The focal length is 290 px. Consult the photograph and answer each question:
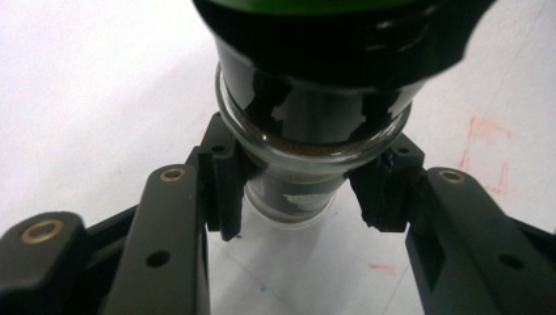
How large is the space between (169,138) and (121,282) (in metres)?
0.12

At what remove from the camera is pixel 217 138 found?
0.264ft

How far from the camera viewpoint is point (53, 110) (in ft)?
0.51

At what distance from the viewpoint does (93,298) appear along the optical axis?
57mm

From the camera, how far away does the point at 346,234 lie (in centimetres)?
13.9

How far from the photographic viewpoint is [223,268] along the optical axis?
129 millimetres

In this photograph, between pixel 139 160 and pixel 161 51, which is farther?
pixel 161 51

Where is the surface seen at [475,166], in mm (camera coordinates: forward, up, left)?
(160, -5, -111)

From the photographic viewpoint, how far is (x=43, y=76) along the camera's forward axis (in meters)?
0.16

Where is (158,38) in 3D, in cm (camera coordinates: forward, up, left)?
(18.1, 7.6, 7.7)

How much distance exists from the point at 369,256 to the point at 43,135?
17.8cm

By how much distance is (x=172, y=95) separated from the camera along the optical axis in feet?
0.54

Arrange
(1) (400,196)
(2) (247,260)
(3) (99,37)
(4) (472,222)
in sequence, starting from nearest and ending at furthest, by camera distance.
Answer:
1. (4) (472,222)
2. (1) (400,196)
3. (2) (247,260)
4. (3) (99,37)

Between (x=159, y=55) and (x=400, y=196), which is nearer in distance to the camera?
(x=400, y=196)

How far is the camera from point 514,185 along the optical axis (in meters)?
0.16

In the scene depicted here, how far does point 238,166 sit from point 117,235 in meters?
0.03

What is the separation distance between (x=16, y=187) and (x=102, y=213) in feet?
0.15
